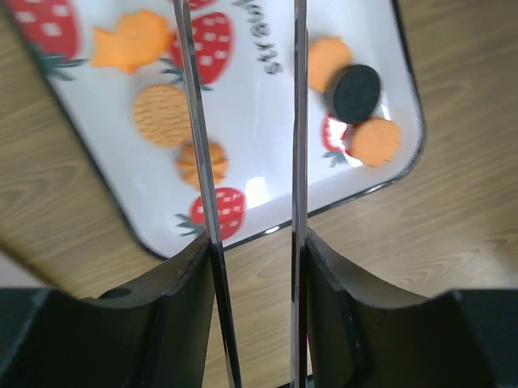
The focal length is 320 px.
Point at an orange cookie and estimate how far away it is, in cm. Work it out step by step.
Pixel: (160, 108)
Endpoints: (157, 85), (165, 147)
Size in the image = √((165 − 157)² + (147 − 85)²) = 63 px
Actual size ≈ 4.7 cm
Distance = focal length × actual size ÷ size in the image = 320 × 4.7 ÷ 63 = 23.9 cm
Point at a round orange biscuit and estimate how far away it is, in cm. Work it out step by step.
Pixel: (375, 141)
Endpoints: (361, 162), (388, 121)
Size in the image = √((388 − 361)² + (162 − 121)²) = 49 px
Actual size ≈ 3.9 cm
Distance = focal length × actual size ÷ size in the image = 320 × 3.9 ÷ 49 = 25.5 cm
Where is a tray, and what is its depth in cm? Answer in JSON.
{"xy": [248, 99], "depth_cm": 25.9}
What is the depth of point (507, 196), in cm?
31.4
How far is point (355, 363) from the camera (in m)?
0.063
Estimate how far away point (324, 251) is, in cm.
11.1
